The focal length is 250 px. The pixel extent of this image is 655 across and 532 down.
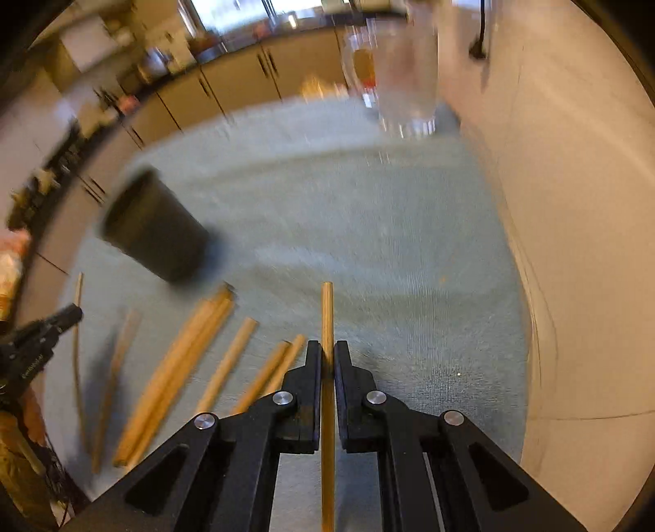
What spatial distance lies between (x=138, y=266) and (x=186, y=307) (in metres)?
0.126

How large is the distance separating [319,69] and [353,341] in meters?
1.324

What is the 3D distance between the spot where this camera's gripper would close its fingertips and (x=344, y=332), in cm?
5.7

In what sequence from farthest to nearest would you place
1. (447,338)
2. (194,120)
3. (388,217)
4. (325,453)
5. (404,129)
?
(194,120) > (404,129) > (388,217) > (447,338) > (325,453)

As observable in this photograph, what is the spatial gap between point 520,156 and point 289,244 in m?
0.386

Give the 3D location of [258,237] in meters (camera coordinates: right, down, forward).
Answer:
(-0.063, -0.044, 0.239)

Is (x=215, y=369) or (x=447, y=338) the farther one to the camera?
(x=215, y=369)

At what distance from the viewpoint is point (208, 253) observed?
0.803ft

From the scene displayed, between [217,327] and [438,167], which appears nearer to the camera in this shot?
[217,327]

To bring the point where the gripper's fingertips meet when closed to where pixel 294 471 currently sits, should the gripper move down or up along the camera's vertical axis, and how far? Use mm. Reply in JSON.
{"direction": "down", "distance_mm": 101}

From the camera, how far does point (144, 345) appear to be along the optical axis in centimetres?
21.3

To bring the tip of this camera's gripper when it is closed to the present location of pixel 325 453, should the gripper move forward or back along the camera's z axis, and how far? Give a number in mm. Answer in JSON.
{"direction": "back", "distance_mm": 37}

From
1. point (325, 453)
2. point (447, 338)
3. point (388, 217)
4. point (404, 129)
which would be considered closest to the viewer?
point (325, 453)

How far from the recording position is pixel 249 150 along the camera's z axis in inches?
12.41

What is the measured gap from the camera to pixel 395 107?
0.252 m

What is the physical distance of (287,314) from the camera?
0.199 metres

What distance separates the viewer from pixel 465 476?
40 mm

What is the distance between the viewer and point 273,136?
0.319 meters

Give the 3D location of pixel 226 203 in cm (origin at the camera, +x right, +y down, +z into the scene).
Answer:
(-11.4, -9.4, 27.2)

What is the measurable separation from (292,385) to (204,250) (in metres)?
0.204

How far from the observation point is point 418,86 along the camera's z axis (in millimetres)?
211

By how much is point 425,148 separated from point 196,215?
29.2 cm

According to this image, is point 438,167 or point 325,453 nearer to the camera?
point 325,453

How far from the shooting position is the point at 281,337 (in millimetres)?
192

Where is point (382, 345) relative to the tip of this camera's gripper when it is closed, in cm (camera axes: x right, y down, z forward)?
(4.2, 0.9, 4.5)

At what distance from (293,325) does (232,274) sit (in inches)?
3.20

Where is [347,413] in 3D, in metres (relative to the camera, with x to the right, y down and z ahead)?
(0.008, 0.040, 0.069)
